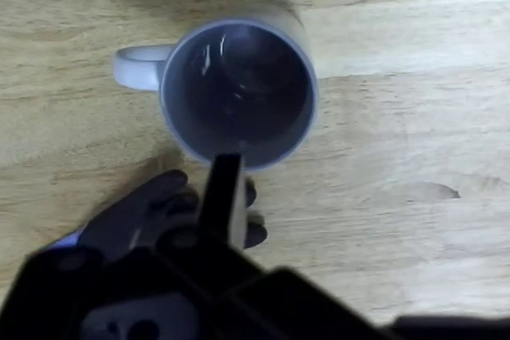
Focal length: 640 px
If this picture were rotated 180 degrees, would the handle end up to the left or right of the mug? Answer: right
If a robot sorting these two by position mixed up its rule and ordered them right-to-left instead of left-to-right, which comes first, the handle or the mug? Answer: the mug
